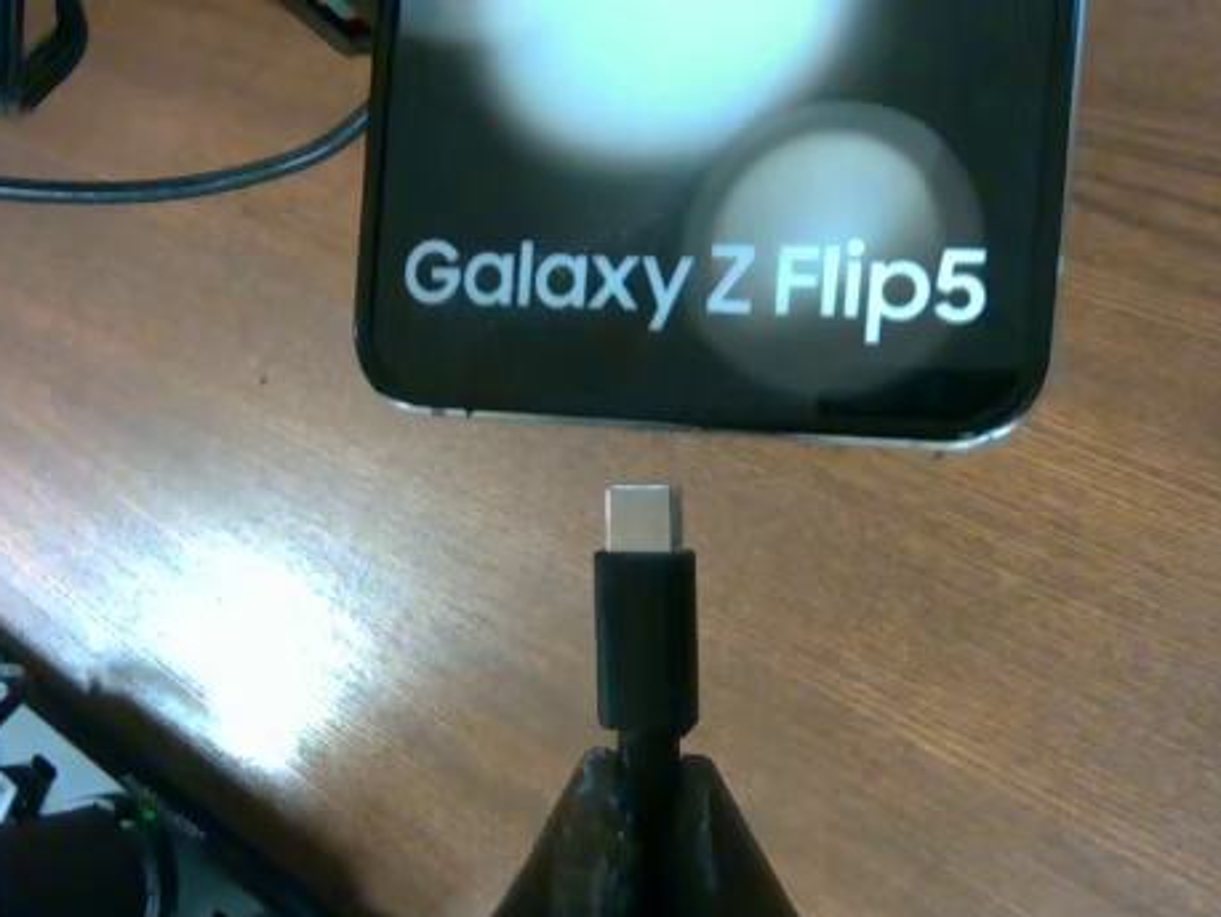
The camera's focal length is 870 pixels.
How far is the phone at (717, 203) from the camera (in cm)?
8.4
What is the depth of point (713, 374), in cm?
8.0
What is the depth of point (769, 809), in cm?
27.3
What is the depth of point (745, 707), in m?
0.28
